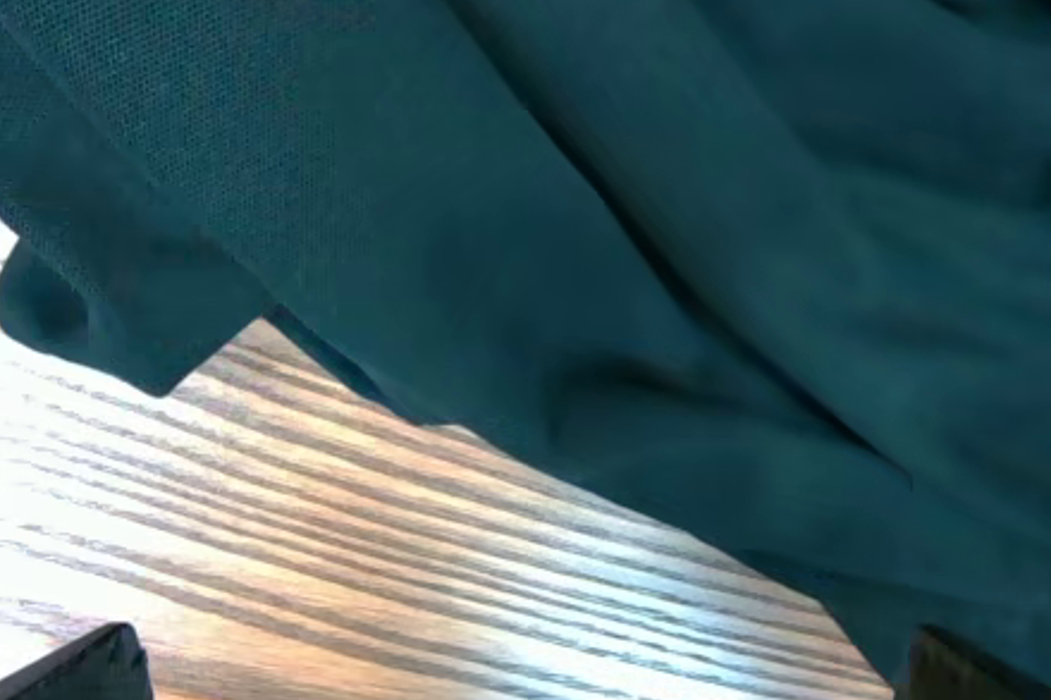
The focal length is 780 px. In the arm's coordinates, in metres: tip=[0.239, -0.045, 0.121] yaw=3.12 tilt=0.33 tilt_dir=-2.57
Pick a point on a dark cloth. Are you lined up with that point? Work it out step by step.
Dark cloth: pixel (720, 271)
Going straight down, the gripper lands at: (399, 392)
Offset right in the image ≈ 0.092 m
Offset up in the image ≈ 0.031 m
Image right, in the arm's axes = (cos(yaw), sin(yaw)) = (cos(3.12), sin(3.12)) = (-1.000, 0.022)
Image up, in the arm's axes = (-sin(yaw), cos(yaw)) = (-0.022, -1.000)
Move = offset right · image right + offset up · image up = 0.092 · (-1.000, 0.022) + 0.031 · (-0.022, -1.000) = (-0.093, -0.029) m
New position = tip + move = (0.239, -0.045) + (-0.093, -0.029) = (0.146, -0.074) m
Distance to move = √((-0.093)² + (-0.029)²) = 0.097 m
Lined up (within 0.02 m)? 0.097 ≥ 0.02, so no
